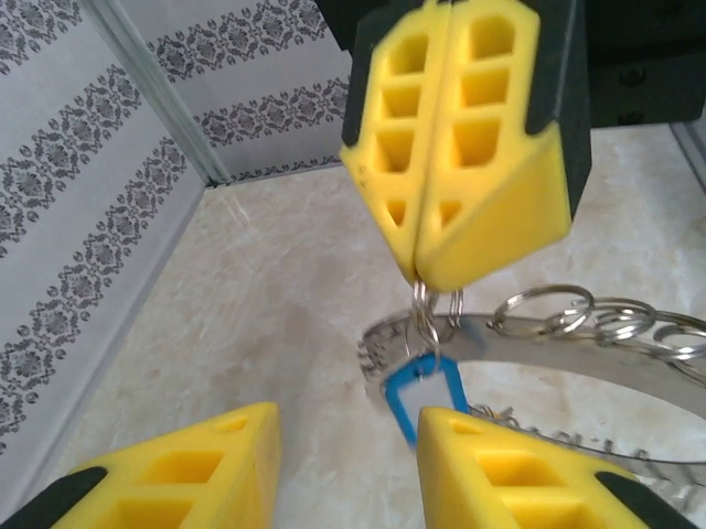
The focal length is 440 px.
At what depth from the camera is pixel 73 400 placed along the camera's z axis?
553mm

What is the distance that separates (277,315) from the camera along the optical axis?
0.532m

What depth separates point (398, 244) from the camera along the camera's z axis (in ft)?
0.313

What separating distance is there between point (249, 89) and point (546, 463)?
2.467 feet

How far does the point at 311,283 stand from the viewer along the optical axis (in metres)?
0.550

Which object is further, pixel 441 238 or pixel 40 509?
pixel 441 238

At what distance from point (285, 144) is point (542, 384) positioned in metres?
0.597

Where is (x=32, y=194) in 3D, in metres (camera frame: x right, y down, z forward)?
(-0.395, -0.093, 0.542)

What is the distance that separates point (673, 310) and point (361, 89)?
40.2 centimetres

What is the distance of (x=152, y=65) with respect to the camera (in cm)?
70.5

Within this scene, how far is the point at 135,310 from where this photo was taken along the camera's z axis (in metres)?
0.641

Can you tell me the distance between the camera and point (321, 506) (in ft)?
1.209

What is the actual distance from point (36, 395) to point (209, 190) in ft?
1.401

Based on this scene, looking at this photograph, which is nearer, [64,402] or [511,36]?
[511,36]

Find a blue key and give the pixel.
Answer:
(425, 398)

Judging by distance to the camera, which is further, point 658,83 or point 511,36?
point 658,83

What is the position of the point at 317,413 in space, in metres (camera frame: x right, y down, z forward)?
(-0.028, 0.144, 0.427)

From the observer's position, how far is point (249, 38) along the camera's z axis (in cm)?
65.0
